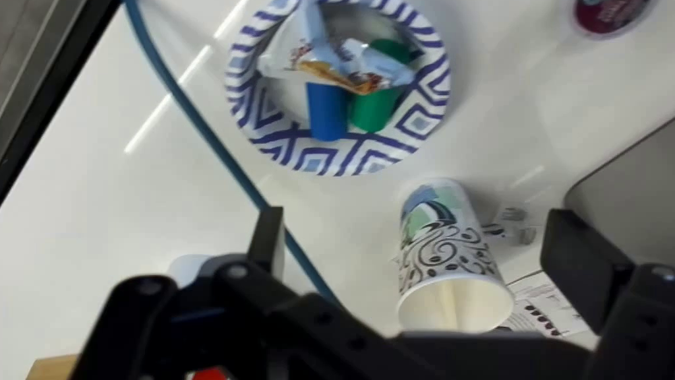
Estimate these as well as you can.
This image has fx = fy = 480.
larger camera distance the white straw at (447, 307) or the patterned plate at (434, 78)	The white straw.
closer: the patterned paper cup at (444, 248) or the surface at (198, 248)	The patterned paper cup at (444, 248).
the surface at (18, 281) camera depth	539 mm.
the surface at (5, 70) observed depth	1360 mm.
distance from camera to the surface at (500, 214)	460 mm.
